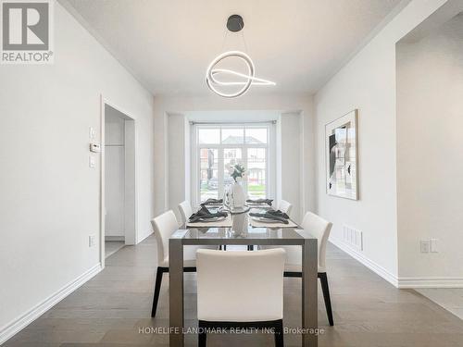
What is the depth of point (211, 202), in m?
3.430
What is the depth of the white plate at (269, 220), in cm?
196.0
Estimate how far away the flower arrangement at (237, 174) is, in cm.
267.0
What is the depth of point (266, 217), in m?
2.076
